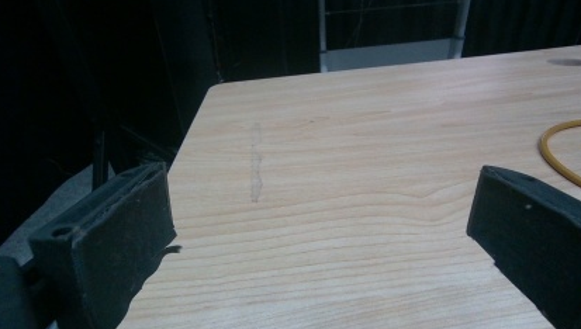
quick q: the surface at (68, 169) farther from cam than the surface at (234, 49)? No.
Under 30 inches from the camera, the surface at (398, 124)? Yes.
Give me the depth of the faint vertical scuff near (255, 168). Use inches. 10.7 inches.
Is the surface at (570, 183) nearer than 3.5 inches to the camera or not? No.
Report the point-to-point distance between the faint vertical scuff near (255, 168) and the surface at (398, 124). Use inches. 6.4 inches.
depth of the surface at (156, 170)
Use inches. 3.3 inches.
